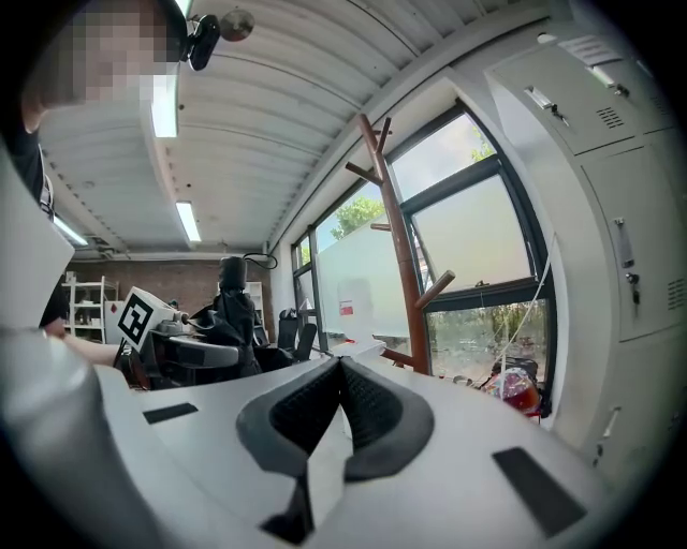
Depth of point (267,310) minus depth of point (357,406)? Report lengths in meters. It's 3.50 meters farther away.
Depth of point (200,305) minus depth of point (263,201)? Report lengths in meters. It's 0.56 meters farther away.
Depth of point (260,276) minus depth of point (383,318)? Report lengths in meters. It's 2.12 meters farther away.
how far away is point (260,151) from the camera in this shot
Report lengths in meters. I'd say 1.44 meters.
